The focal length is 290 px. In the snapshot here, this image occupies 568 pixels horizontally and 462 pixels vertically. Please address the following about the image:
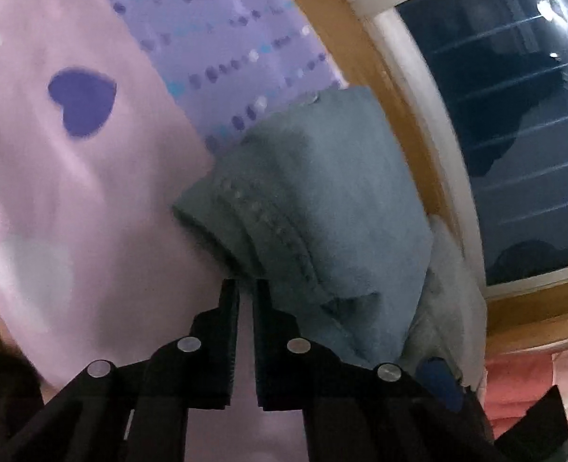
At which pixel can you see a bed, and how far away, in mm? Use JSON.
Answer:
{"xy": [27, 158], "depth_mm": 85}

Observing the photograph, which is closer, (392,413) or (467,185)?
(392,413)

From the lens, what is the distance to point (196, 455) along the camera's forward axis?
0.128 metres

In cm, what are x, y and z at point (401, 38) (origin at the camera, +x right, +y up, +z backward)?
(22.2, 33.1, -40.3)

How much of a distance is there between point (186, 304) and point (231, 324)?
0.054 m

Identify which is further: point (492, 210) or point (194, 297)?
point (492, 210)

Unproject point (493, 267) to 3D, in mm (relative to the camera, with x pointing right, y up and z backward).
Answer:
(512, -97, -570)

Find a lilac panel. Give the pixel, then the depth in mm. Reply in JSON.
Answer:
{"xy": [201, 3], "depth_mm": 179}

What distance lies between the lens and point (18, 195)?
8.3 centimetres

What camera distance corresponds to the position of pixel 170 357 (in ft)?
0.238

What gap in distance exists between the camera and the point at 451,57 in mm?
390

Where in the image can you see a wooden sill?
(324, 12)

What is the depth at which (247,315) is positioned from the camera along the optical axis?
171 millimetres

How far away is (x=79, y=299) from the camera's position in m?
0.103

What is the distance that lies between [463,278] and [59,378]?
468 mm

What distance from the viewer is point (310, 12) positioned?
338 mm

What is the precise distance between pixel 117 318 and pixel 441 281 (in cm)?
35.0

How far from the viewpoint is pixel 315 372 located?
2.84 inches

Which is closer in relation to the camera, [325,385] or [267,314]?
[325,385]

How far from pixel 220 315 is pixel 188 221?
0.065 meters
